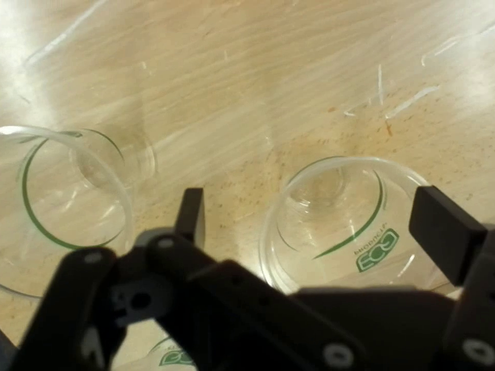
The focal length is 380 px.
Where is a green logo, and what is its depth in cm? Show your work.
Location: (376, 254)
Opposite edges: (358, 269), (396, 233)
Size in pixels = sqrt((396 - 358)**2 + (269 - 233)**2) = 52 px
Actual size ~ 4.5 cm
Depth = focal length * actual size / size in pixels = 380 * 4.5 / 52 = 32.9 cm
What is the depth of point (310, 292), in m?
0.10
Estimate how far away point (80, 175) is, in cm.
30.3
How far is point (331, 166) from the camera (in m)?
0.30
